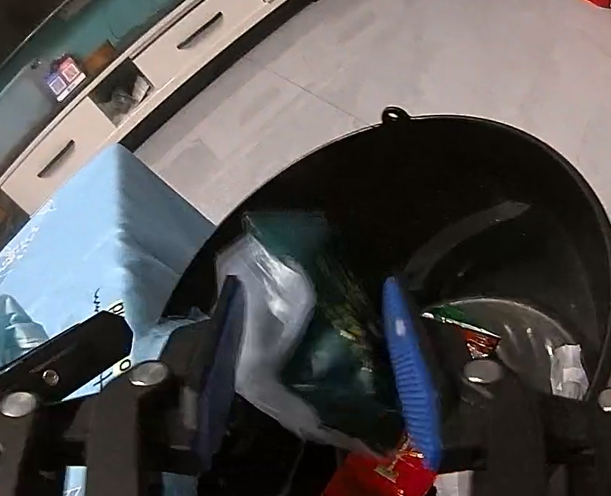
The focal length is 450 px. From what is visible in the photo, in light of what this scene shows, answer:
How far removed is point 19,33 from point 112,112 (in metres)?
0.625

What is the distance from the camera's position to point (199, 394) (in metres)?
0.082

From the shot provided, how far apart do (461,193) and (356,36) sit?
1.315 meters

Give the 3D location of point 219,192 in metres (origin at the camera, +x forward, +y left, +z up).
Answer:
(1.249, 0.240, 0.152)

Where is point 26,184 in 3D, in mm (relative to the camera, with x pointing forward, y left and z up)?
(1713, 1226, 232)

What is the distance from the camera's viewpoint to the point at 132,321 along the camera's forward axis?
284 millimetres

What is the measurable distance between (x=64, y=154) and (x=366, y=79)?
133.2 centimetres

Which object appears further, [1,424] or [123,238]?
[123,238]

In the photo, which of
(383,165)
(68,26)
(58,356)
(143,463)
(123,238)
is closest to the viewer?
(143,463)

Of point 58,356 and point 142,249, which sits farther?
point 142,249

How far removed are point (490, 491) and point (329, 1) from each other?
1989 mm

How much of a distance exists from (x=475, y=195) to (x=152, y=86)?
1813mm

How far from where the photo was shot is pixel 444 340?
9.2 cm

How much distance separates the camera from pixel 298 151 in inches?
44.72

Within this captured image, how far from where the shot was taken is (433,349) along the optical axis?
8.9cm

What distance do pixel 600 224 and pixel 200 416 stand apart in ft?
0.439

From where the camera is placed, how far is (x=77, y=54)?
1778mm

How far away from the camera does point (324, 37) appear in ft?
4.946

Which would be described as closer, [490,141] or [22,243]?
[490,141]

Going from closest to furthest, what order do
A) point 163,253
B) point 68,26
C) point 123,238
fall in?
point 123,238 < point 163,253 < point 68,26

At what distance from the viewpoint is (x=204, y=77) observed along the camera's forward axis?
1.849m

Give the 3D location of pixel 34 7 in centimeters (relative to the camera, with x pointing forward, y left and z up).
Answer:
(155.9, 123.9, 101.5)

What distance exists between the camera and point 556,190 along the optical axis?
17.3cm
